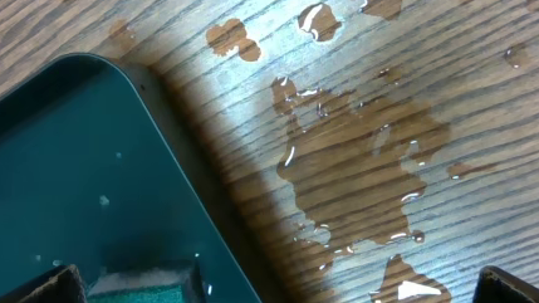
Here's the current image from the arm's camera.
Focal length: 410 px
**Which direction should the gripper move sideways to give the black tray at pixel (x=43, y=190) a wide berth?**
right

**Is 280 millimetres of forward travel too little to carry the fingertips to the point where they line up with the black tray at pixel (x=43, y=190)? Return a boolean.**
False

